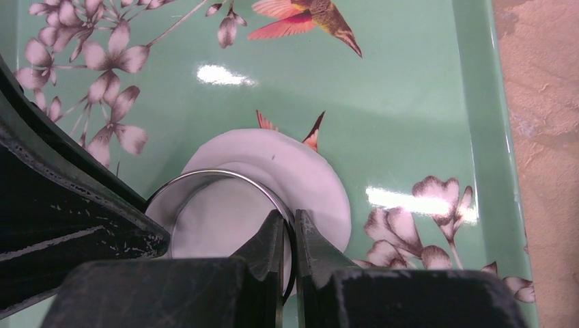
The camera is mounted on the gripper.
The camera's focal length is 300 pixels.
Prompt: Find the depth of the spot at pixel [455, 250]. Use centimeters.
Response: 15.2 centimeters

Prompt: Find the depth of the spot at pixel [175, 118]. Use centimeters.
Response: 18.3 centimeters

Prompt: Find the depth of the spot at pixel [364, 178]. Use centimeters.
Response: 16.2 centimeters

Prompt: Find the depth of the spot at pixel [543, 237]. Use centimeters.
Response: 14.9 centimeters

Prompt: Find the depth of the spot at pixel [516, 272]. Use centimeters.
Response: 14.7 centimeters

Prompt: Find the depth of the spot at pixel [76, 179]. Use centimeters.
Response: 10.4 centimeters

